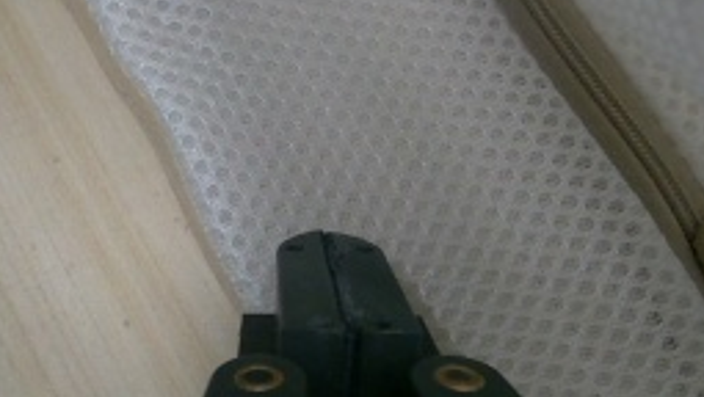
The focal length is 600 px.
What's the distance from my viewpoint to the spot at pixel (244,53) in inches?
4.3 in

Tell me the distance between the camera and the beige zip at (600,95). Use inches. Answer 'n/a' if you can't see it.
4.4 in

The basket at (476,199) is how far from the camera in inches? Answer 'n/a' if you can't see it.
n/a

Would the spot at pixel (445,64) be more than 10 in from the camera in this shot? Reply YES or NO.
NO

